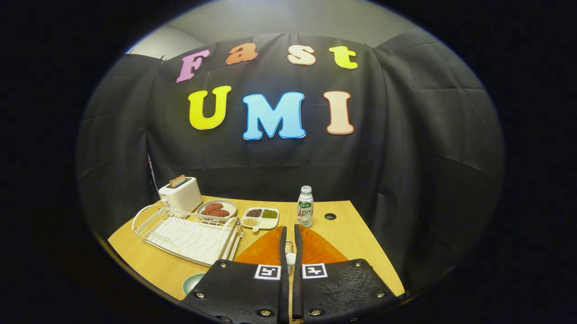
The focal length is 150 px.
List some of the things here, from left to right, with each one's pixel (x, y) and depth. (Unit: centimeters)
- white toaster: [186, 196], 55.4 cm
- yellow letter: [197, 119], 73.0 cm
- round plate: [229, 206], 67.1 cm
- white divided plate: [263, 223], 55.3 cm
- blue letter: [287, 109], 75.0 cm
- white bottle: [305, 200], 50.4 cm
- pink letter: [340, 124], 77.0 cm

